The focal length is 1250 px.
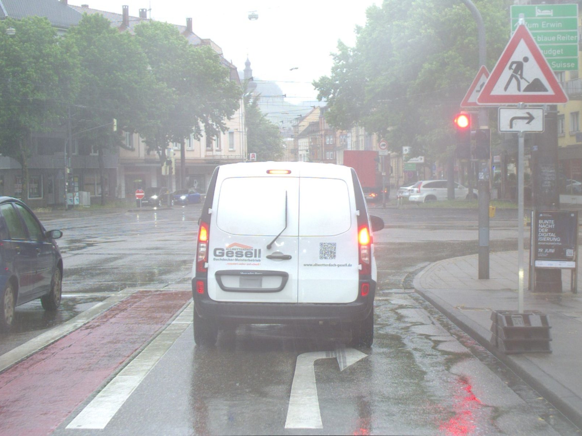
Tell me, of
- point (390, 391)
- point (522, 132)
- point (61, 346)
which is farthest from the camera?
point (61, 346)

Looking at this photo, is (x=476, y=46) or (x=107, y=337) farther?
(x=476, y=46)

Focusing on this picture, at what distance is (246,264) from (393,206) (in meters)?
1.44

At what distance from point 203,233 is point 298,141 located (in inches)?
47.6

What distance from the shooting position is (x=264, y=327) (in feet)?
37.3

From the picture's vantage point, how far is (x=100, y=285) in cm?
1138

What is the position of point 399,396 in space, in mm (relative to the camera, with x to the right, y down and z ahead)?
(831, 1354, 9513)

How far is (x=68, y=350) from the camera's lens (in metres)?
12.1

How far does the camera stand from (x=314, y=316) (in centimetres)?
1139

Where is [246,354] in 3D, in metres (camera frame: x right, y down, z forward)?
(-0.40, 1.24, 11.40)

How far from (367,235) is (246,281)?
1.18 meters

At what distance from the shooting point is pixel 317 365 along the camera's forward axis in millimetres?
11182

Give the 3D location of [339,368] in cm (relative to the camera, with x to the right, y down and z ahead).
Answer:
(44, 136, 1130)

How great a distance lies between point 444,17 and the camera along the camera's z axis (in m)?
19.2

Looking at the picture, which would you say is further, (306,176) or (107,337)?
(107,337)

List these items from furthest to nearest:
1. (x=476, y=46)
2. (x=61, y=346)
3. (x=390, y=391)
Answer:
(x=476, y=46)
(x=61, y=346)
(x=390, y=391)

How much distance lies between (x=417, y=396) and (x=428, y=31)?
1063 centimetres

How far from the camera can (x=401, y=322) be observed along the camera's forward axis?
446 inches

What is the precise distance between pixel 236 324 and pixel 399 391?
7.41 ft

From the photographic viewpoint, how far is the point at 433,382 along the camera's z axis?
1113 cm

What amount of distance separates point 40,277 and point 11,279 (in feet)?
0.99

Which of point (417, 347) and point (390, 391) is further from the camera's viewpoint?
point (417, 347)

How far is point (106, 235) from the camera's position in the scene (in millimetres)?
13285
